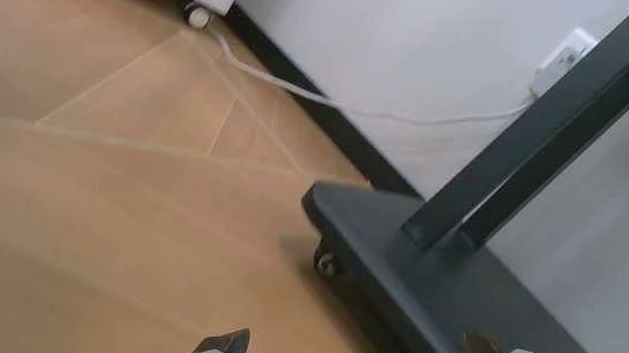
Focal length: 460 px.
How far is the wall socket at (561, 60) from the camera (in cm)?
71.0
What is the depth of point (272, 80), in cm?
100.1
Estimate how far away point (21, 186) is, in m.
0.330
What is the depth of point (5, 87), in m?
0.400
